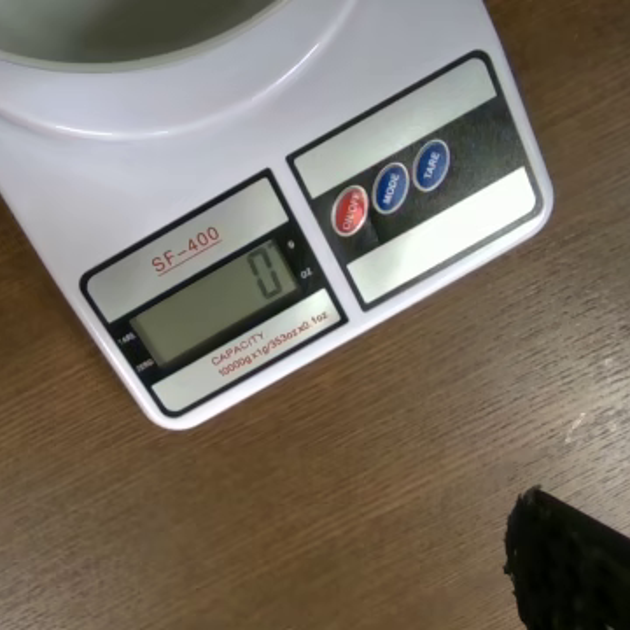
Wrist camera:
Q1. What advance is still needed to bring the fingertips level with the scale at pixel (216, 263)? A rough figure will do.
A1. 10 centimeters

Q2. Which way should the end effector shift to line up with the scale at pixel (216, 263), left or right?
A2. left

